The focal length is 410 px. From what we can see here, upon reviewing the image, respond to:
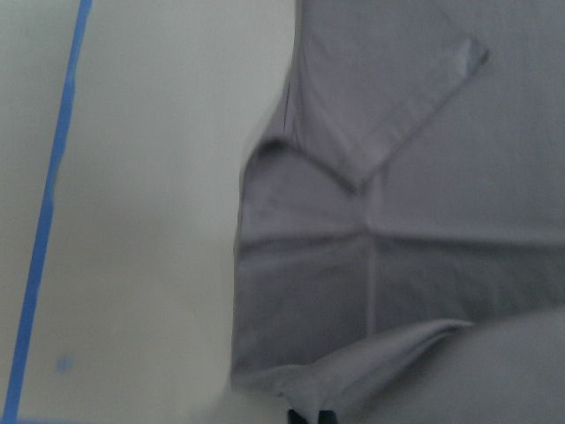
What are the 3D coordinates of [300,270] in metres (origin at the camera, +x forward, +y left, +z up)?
(0.319, -0.014, -0.044)

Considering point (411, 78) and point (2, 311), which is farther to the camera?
point (411, 78)

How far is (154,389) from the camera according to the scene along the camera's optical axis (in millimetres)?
304

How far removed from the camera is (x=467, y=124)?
35.2 centimetres

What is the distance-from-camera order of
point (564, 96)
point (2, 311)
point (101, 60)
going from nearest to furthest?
point (2, 311) < point (101, 60) < point (564, 96)

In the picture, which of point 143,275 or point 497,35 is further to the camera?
point 497,35

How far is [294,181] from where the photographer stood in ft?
1.09

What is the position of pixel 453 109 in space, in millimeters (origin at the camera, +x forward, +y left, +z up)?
(354, -147, 90)

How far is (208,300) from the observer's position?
318mm

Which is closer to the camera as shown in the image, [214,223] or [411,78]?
[214,223]

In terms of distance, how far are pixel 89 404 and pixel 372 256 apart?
0.24m

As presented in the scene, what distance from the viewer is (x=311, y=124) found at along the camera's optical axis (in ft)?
1.11

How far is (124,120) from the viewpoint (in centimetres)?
33.1

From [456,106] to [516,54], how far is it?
77 mm

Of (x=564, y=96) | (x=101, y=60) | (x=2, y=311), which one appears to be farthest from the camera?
(x=564, y=96)

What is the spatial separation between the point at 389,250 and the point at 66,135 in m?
0.27

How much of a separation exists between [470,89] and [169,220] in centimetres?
27.9

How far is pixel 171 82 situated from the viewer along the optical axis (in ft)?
1.11

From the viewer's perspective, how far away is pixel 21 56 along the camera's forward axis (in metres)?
0.33

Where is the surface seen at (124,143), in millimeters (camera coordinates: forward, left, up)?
(329, 126, 57)

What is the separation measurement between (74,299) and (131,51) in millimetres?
203

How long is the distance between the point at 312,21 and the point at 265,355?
0.912ft

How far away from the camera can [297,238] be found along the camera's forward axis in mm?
321
